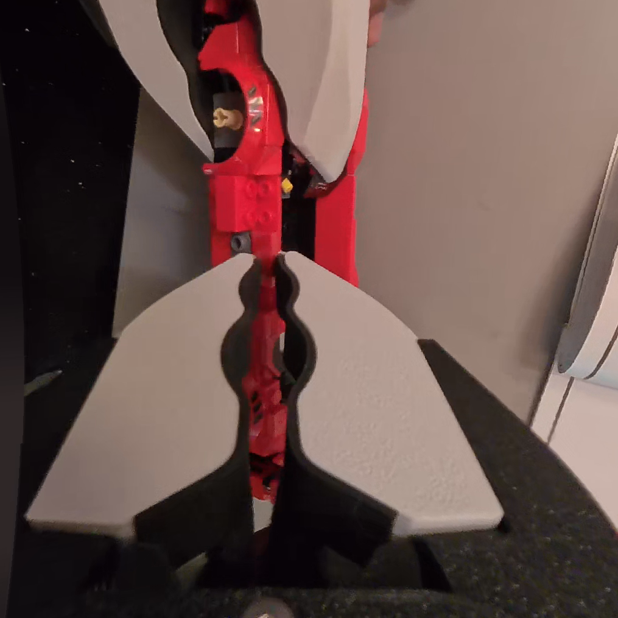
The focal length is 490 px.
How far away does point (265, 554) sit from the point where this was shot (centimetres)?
The distance between the lens and point (265, 554) is 20.6 cm.
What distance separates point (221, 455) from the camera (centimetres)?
The distance from the camera to point (221, 455) is 7.2 cm.
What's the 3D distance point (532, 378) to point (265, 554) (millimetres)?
From point (532, 378) to point (265, 554) it is 130 mm.
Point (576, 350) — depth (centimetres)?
The z-distance from the camera to point (576, 350) is 17.9 cm.
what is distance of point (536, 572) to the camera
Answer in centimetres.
Point (536, 572) lies at roughly 6.2 cm from the camera.
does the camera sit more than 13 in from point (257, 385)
no
